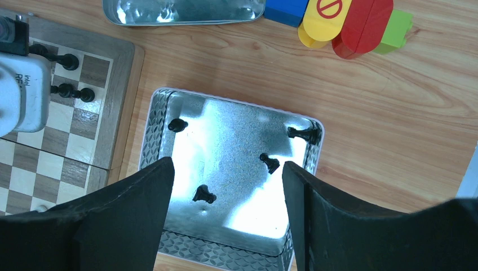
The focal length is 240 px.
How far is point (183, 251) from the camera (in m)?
0.263
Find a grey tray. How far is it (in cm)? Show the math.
Location: (128, 12)
Edge pixels: (104, 12), (262, 12)
Span in pixels = 262 - 104 = 158 px
Real span ≈ 17.9 cm
Distance = focal length * real span / span in pixels = 240 * 17.9 / 158 = 27.2 cm
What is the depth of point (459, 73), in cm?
25.4
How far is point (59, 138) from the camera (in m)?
0.274
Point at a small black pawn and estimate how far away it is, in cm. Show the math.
Location: (271, 162)
Edge pixels: (264, 153), (275, 169)
Span in pixels = sqrt((275 - 264)^2 + (169 - 153)^2) = 19 px
Real span ≈ 2.2 cm
Distance = focal length * real span / span in pixels = 240 * 2.2 / 19 = 27.8 cm
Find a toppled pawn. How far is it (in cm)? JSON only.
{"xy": [176, 126], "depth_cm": 27.1}
